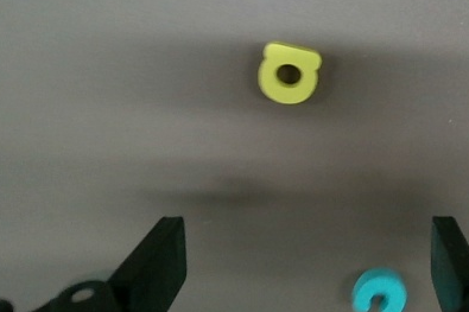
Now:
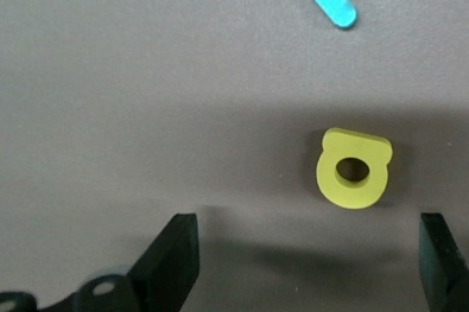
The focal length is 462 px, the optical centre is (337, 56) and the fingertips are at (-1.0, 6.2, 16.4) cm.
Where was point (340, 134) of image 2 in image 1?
[279, 46]
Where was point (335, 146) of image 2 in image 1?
[275, 55]
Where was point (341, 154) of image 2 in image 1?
[279, 62]
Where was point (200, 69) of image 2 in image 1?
out of view
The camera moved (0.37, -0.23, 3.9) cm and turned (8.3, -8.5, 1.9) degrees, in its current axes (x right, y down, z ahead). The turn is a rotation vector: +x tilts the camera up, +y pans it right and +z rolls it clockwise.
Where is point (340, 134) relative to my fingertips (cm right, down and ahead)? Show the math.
Match in image 1: (279, 46)
Lens distortion: small
With the camera's turn undone = (279, 46) rotated by (-8.3, 8.5, -1.9) degrees = (349, 114)
Disparity in y = 114 - 134 = -20 px
Pixels from centre = 114 - 56 = 58 px
Depth = (focal length * move down - pixels from centre * move ahead) / disparity = (462 * (-0.23) - 58 * 3.9) / (-20) = (-106.26 - 226.2) / (-20) = -332.46 / (-20) = 16.6 cm
Right of the camera = (x - centre x) * depth / focal length = (340 - 337) * 16.6 / 462 = 0.1 cm
Down from the camera = (y - centre y) * depth / focal length = (134 - 56) * 16.6 / 462 = 2.8 cm
Offset = (right, down, depth) - fingertips = (0.1, 2.8, 16.6) - (-1.0, 6.2, 16.4) = (1.1, -3.4, 0.2) cm
Between the fingers? no
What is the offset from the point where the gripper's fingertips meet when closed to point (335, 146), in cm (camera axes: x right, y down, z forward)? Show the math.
Match in image 1: (275, 55)
Lens distortion: small
With the camera's turn undone = (275, 55) rotated by (-8.3, 8.5, -1.9) degrees = (345, 123)
Disparity in y = 123 - 146 = -23 px
Pixels from centre = 123 - 56 = 67 px
Depth = (focal length * move down - pixels from centre * move ahead) / disparity = (462 * (-0.23) - 67 * 3.9) / (-23) = (-106.26 - 261.3) / (-23) = -367.56 / (-23) = 16.0 cm
Right of the camera = (x - centre x) * depth / focal length = (335 - 337) * 16.0 / 462 = -0.1 cm
Down from the camera = (y - centre y) * depth / focal length = (146 - 56) * 16.0 / 462 = 3.1 cm
Offset = (right, down, depth) - fingertips = (-0.1, 3.1, 16.0) - (-1.0, 6.2, 16.4) = (0.9, -3.1, -0.4) cm
Between the fingers? no
